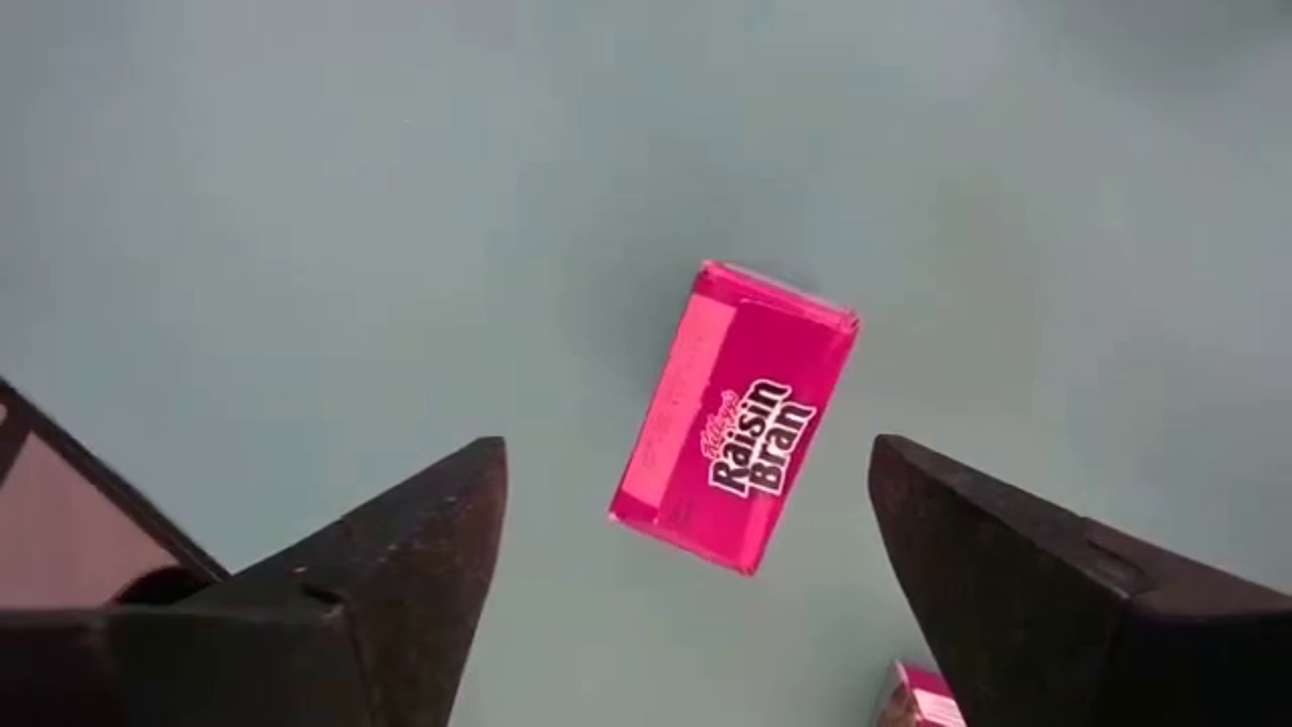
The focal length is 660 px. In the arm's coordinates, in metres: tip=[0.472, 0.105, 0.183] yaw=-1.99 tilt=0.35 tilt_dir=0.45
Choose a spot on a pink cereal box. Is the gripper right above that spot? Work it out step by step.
Pink cereal box: at (764, 340)
Going straight down, the gripper lands at: (745, 406)
Error right in the image: about 0.004 m
Error up in the image: about 0.016 m
Image right, in the arm's axes = (cos(yaw), sin(yaw)) = (cos(-1.99), sin(-1.99)) = (-0.407, -0.913)
Image up, in the arm's axes = (-sin(yaw), cos(yaw)) = (0.913, -0.407)
Move = error right * image right + error up * image up = 0.004 * (-0.407, -0.913) + 0.016 * (0.913, -0.407) = (0.013, -0.010) m
New position = tip + move = (0.472, 0.105) + (0.013, -0.010) = (0.485, 0.095) m
Distance to move = sqrt(0.013^2 + (-0.010)^2) = 0.016 m
Lined up (within 0.02 m)? 0.016 < 0.02, so yes
